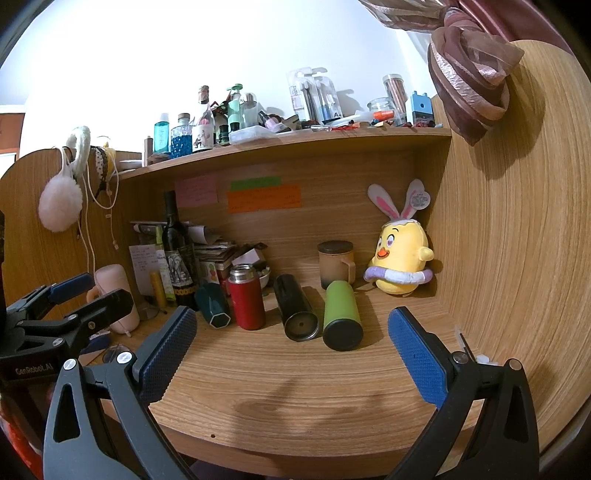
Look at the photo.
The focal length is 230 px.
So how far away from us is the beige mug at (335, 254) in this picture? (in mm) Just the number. 531
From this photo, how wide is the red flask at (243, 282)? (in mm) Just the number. 58
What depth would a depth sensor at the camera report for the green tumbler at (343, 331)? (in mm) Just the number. 341
